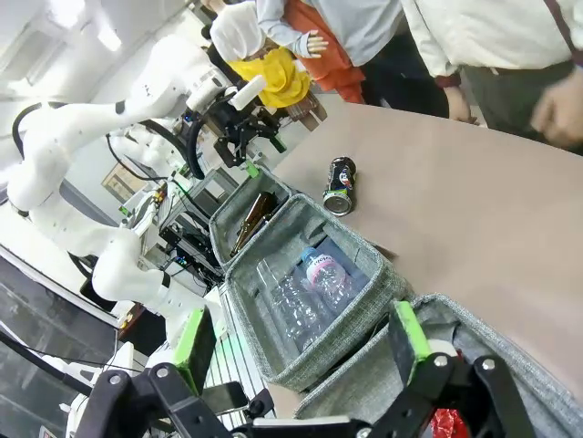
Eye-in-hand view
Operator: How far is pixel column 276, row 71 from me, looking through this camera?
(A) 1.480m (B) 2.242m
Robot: B
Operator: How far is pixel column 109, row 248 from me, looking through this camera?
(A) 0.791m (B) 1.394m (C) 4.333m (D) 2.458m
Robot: A
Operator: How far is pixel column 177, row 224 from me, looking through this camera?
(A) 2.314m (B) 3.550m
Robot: A
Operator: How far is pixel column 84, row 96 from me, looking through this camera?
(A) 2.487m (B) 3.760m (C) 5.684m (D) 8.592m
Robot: B
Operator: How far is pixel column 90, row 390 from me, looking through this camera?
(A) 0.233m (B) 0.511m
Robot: B
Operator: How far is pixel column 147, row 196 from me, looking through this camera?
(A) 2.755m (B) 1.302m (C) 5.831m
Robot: A
